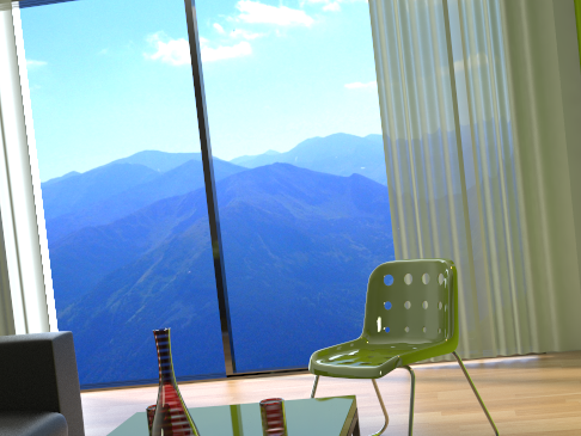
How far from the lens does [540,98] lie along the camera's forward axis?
5.96 meters

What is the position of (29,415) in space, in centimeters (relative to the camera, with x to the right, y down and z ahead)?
(-98, 74, 397)

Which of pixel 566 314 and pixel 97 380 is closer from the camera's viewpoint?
pixel 566 314

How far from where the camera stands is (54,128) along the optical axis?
12.2 m

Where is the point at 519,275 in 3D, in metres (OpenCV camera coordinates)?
(1.30, 0.33, 6.03)

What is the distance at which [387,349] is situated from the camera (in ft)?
14.1

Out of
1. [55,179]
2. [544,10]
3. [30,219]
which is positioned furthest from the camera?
[55,179]

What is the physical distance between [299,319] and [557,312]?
6792mm

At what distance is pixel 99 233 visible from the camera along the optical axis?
40.6ft

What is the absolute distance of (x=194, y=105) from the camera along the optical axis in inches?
494

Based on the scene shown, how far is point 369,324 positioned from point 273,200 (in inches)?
323

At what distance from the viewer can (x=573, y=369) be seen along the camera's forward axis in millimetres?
5562

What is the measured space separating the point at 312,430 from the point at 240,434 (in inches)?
9.1

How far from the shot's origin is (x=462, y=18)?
5.98 metres

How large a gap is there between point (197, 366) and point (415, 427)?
26.8 feet

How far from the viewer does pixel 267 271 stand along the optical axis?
12590 millimetres

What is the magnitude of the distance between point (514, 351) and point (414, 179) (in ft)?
3.75

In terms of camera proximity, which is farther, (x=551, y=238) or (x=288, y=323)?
(x=288, y=323)

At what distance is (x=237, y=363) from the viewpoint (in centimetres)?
1262

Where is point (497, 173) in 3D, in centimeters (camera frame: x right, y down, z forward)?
(118, -25, 604)

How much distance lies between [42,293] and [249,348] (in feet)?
20.9

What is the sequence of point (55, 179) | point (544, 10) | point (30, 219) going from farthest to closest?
point (55, 179) > point (30, 219) > point (544, 10)
